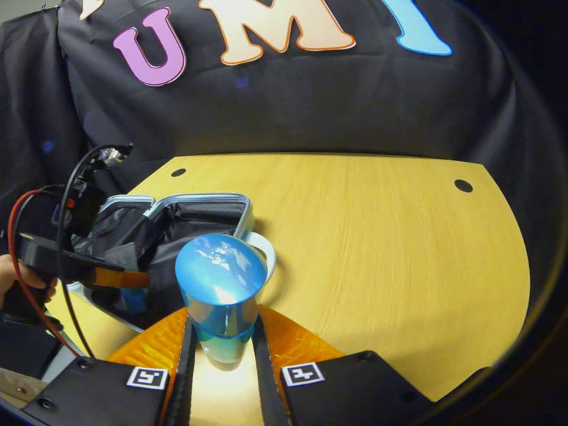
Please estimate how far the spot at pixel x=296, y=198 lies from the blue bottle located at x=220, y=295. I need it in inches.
19.0
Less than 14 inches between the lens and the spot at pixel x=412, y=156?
No
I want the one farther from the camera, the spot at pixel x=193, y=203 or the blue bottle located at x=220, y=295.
spot at pixel x=193, y=203
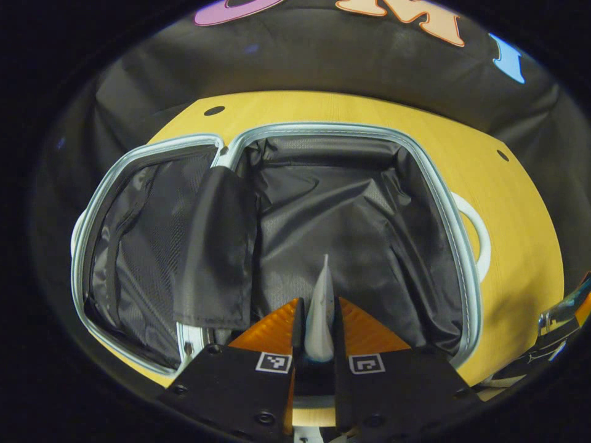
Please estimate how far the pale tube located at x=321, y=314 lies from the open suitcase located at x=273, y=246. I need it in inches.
4.3
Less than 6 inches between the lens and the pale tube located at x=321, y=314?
Yes
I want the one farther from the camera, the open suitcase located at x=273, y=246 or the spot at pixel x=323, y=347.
open suitcase located at x=273, y=246
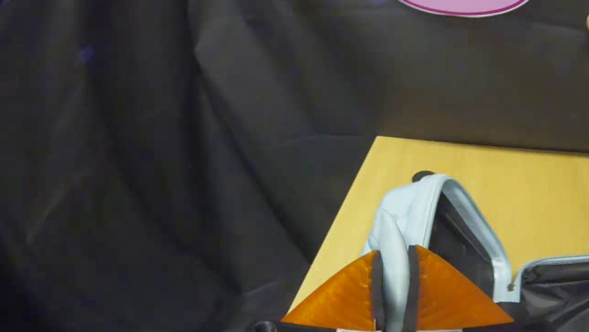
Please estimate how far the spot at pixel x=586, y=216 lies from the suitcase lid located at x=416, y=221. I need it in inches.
18.2
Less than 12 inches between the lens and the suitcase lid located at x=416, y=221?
Yes
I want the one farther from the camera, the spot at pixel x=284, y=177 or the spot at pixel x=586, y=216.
spot at pixel x=284, y=177
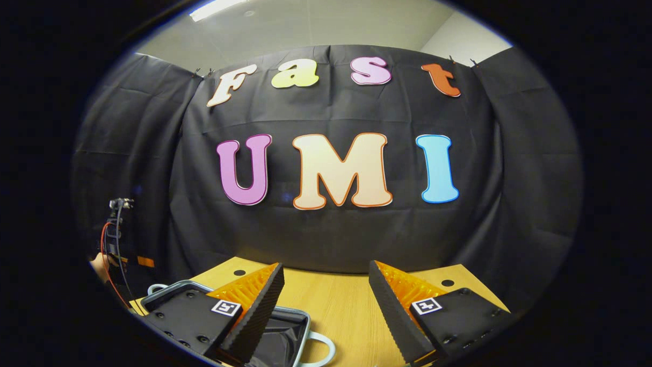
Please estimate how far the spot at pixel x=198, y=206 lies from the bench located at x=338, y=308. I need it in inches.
32.9
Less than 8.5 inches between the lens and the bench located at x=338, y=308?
No
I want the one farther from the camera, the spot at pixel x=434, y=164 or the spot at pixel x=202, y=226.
spot at pixel x=202, y=226
